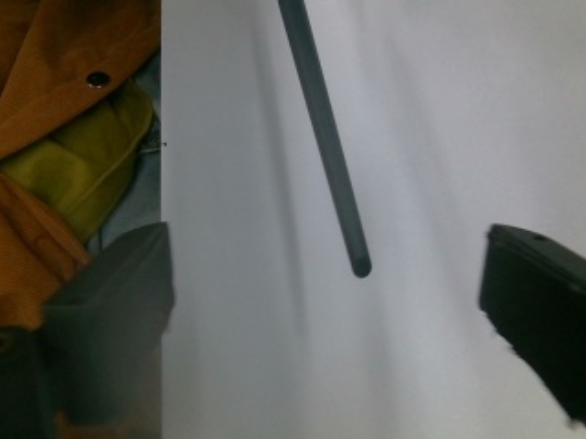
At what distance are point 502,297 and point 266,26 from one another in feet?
0.543

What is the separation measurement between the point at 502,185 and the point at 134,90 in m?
0.236

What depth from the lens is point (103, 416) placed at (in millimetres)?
68

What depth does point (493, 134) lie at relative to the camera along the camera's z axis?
180mm

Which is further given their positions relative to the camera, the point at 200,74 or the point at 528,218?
the point at 200,74

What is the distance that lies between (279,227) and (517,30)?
0.468 feet

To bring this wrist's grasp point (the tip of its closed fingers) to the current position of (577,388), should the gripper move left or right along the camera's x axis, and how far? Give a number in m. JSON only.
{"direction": "right", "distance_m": 0.042}

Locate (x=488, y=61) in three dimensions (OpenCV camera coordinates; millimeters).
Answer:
(90, -73, 182)

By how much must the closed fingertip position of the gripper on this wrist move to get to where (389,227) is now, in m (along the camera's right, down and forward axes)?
(0.036, -0.005, 0.070)

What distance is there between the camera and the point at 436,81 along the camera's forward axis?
18.4 centimetres

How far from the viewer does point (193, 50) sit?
0.197 metres

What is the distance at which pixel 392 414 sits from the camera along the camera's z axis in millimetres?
176

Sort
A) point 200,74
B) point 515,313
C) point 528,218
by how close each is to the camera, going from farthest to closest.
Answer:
point 200,74
point 528,218
point 515,313

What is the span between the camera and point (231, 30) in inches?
7.72

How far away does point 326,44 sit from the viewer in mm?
191

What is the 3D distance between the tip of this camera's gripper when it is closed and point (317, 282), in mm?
75

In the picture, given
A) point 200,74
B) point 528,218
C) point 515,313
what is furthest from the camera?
point 200,74

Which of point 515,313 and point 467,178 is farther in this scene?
point 467,178

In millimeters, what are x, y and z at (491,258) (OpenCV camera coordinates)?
(46, 9, 92)

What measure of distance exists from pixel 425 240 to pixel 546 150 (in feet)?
0.219

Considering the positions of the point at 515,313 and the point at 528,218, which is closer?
the point at 515,313

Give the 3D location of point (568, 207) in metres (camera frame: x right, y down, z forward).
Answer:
(0.121, -0.005, 0.174)

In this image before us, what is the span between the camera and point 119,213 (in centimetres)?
26.5

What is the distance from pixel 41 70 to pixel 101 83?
34 millimetres

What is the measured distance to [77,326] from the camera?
0.205ft

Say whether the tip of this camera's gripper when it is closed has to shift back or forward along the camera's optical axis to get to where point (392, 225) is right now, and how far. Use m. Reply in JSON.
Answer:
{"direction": "forward", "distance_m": 0.070}

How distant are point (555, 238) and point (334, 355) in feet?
0.363
